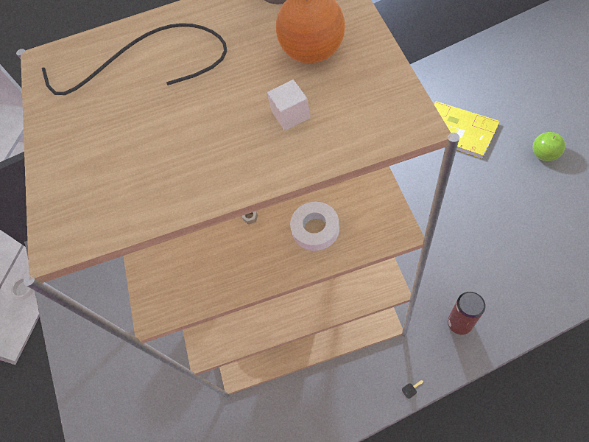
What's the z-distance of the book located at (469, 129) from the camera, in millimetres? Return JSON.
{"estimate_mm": 1272}
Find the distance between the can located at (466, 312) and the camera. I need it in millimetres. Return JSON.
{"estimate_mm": 940}
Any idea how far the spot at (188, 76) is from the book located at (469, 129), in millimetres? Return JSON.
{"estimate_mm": 941}
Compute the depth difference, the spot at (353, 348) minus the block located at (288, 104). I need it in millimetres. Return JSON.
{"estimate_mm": 600}
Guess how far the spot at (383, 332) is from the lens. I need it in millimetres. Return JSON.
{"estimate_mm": 1064}
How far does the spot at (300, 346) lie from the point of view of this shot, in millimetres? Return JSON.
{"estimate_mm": 1074}
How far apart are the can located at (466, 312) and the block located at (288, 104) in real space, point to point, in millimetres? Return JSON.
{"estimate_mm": 653}
